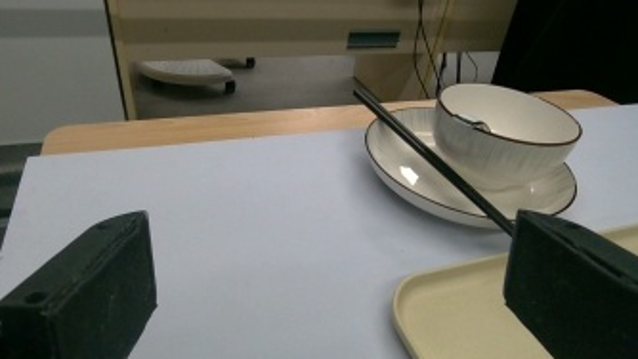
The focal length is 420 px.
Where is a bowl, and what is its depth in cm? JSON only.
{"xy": [499, 113], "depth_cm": 38.8}
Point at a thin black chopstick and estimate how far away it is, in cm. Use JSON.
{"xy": [434, 163], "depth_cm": 33.9}
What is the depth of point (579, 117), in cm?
52.9
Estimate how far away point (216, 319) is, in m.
0.25
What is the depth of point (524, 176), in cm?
32.5
